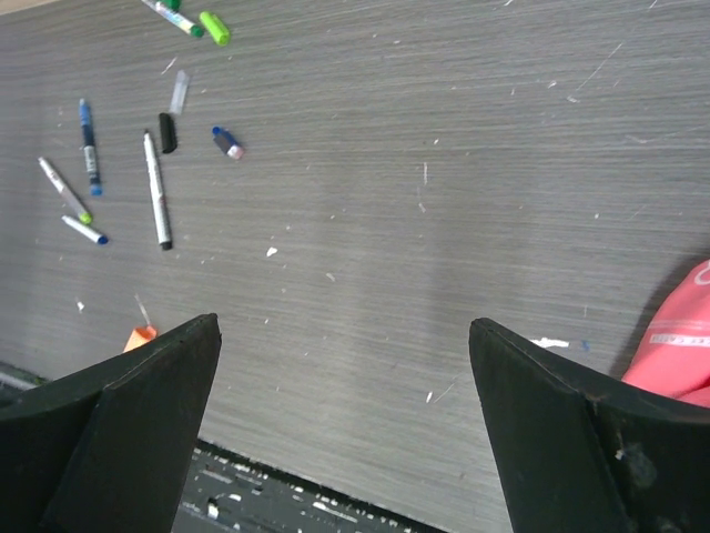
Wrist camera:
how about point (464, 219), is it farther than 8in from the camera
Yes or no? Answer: Yes
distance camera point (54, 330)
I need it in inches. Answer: 21.0
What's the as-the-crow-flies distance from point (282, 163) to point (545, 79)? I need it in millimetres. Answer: 220
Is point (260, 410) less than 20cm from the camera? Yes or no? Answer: No
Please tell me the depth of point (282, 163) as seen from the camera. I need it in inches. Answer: 15.5
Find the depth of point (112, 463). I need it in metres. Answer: 0.083
